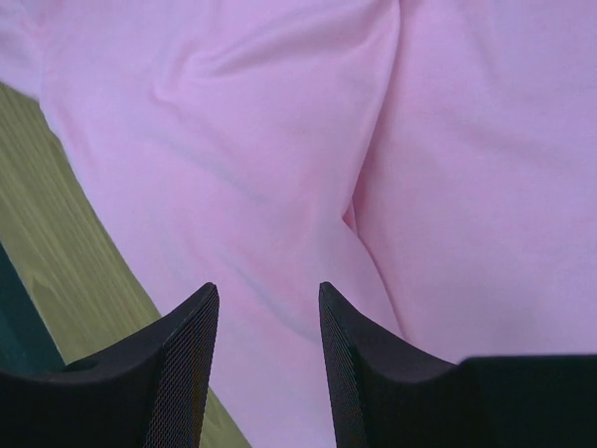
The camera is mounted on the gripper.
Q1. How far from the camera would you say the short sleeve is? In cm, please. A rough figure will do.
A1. 33 centimetres

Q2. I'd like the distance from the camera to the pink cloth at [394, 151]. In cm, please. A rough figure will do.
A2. 23 centimetres

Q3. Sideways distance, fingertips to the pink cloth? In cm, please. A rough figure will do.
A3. right 7 centimetres

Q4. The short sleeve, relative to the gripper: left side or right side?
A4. left

